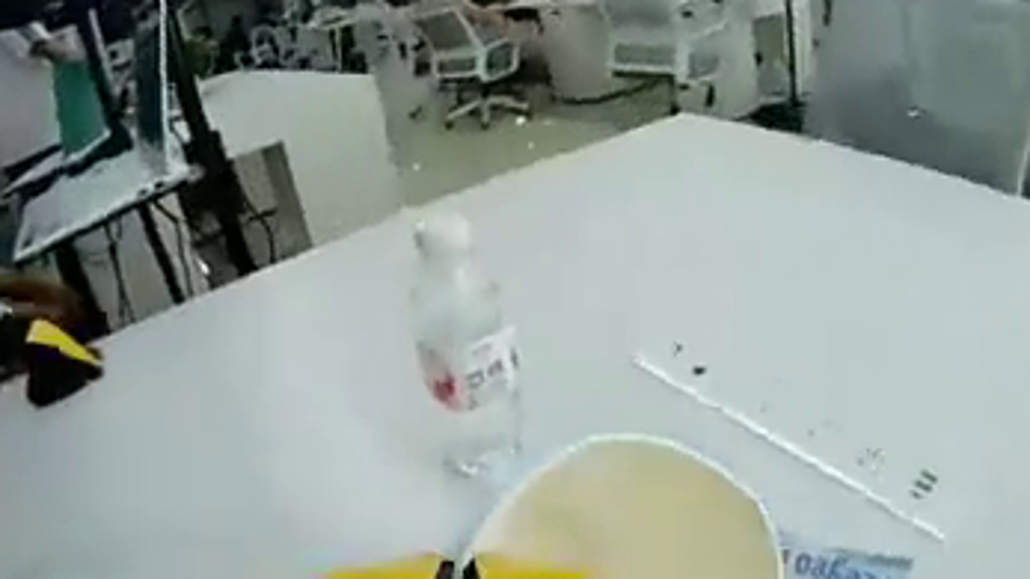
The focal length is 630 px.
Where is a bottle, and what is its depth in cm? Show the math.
Location: (467, 345)
Opposite edges: (418, 355), (510, 332)
Size in the image = √((510 − 418)² + (355 − 332)²) = 95 px
Physical size ≈ 5.8 cm
Depth = focal length × physical size / size in the image = 630 × 5.8 / 95 = 38.5 cm
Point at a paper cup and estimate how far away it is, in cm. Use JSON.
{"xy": [639, 515], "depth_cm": 12.4}
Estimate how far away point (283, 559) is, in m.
0.375
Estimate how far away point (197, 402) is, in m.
0.552
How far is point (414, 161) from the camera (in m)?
3.664
